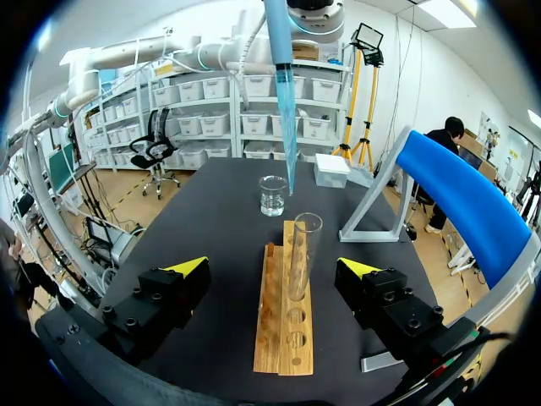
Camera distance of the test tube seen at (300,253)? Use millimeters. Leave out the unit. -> 138
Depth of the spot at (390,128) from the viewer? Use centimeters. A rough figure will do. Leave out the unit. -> 195
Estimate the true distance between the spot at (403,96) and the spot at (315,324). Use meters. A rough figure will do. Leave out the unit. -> 2.78
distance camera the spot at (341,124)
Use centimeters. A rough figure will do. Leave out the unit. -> 192
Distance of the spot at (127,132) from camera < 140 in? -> Yep.
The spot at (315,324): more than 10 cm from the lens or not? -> Yep.
